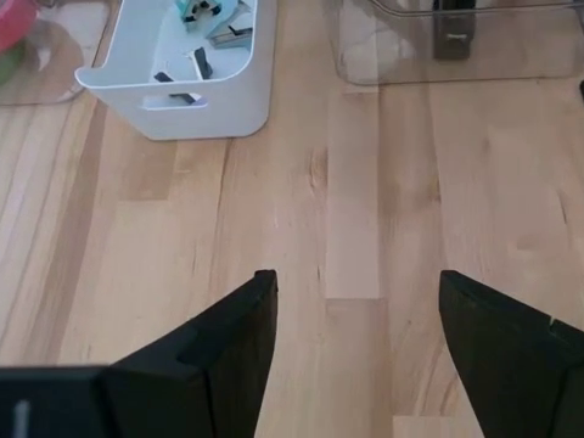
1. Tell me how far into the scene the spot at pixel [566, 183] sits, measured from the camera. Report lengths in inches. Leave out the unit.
11.7
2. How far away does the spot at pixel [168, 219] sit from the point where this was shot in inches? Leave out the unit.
13.5
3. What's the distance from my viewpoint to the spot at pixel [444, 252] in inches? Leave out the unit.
11.5
